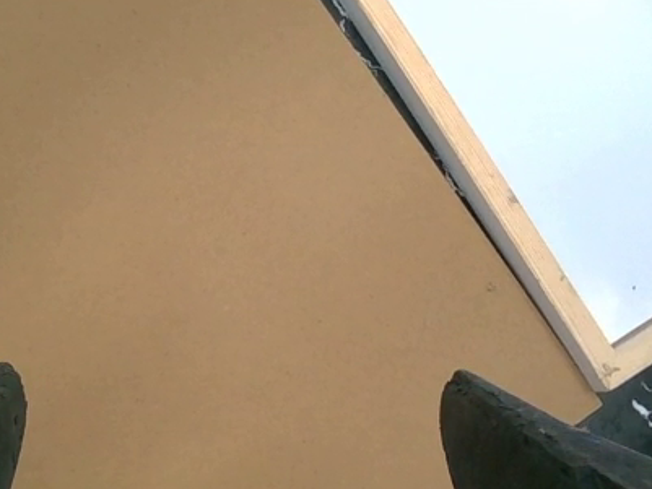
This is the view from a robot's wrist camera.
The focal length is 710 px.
the spot at 246,447 camera depth: 361 millimetres
distance camera to the spot at 309,192: 391 millimetres
depth of the spot at 280,332: 375 millimetres
the spot at 56,293 compared to the spot at 651,119, nearer: The spot at 56,293
lens-to-spot at 639,406 distance: 402 millimetres
